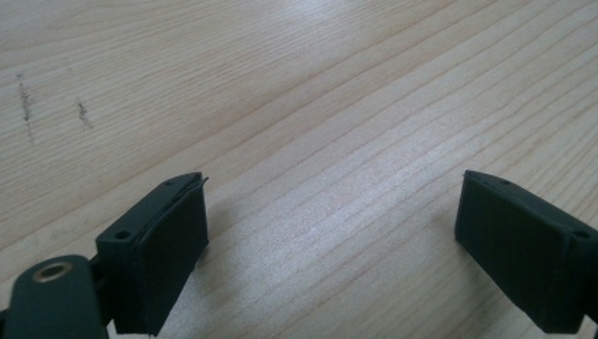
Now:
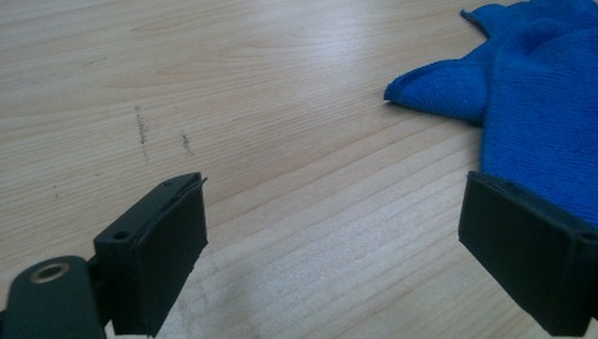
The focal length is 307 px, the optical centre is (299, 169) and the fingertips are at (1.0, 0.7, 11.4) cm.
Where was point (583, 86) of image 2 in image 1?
out of view
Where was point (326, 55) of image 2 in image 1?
out of view
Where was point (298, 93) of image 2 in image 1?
[225, 34]
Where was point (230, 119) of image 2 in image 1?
[139, 76]
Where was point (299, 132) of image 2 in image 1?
[226, 82]
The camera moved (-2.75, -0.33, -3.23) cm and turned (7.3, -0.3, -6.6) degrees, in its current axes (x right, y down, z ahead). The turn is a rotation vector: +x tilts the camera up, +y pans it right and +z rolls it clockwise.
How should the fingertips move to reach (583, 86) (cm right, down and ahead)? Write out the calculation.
Same point in image 1: out of view, so can't triangulate
Estimated depth ≈ 16.7 cm
Right of the camera ≈ 15.6 cm
Down from the camera ≈ -4.5 cm
From the fingertips = (right, down, depth) − fingertips = (15.6, -4.5, 16.7) − (1.0, 0.7, 11.4) = (14.6, -5.2, 5.3) cm
If I closed now, would that point be between the fingertips? no
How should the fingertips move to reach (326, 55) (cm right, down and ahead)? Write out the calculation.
Same point in image 1: out of view, so can't triangulate
Estimated depth ≈ 20.6 cm
Right of the camera = (x − centre x) × depth / focal length = (326 − 299) × 20.6 / 307 = 1.8 cm
Down from the camera = (y − centre y) × depth / focal length = (55 − 169) × 20.6 / 307 = -7.6 cm
From the fingertips = (right, down, depth) − fingertips = (1.8, -7.6, 20.6) − (1.0, 0.7, 11.4) = (0.8, -8.3, 9.2) cm
If I closed now, would that point be between the fingertips? no
